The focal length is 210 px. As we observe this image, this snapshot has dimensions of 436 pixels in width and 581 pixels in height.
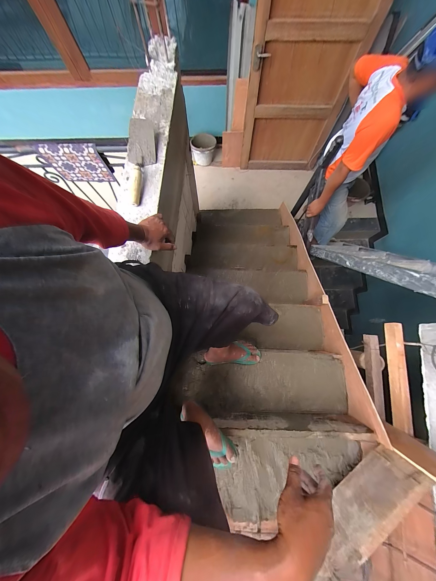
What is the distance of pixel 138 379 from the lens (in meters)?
0.347

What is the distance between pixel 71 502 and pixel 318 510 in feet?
1.102

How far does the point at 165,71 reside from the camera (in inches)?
31.15

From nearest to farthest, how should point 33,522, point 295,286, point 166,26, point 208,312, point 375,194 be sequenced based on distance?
point 33,522 < point 208,312 < point 166,26 < point 295,286 < point 375,194

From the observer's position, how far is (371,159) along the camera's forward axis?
1.219 m

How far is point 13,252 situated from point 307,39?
2.112 m

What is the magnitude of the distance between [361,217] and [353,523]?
253.2cm

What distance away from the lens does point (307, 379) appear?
0.996 m

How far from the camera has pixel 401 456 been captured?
68.0cm

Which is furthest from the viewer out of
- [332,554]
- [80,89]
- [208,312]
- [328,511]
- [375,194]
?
[375,194]

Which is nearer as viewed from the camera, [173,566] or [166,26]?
[173,566]

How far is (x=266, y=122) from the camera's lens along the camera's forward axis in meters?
1.978

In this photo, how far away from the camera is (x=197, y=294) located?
544 mm

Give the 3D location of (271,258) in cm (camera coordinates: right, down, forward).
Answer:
(41.3, -24.5, 161.4)

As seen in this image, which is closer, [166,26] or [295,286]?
[166,26]

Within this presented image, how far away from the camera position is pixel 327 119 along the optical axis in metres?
1.870

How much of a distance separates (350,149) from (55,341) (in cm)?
154.7

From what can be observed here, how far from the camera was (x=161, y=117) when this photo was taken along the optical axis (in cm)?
77.0

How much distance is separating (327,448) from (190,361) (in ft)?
2.187

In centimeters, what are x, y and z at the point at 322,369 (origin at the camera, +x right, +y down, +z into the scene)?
(50.2, 37.8, 100.3)

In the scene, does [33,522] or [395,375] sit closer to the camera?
[33,522]

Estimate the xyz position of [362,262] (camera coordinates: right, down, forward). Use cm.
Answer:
(81.7, -15.9, 117.9)

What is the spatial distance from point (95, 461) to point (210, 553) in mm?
205
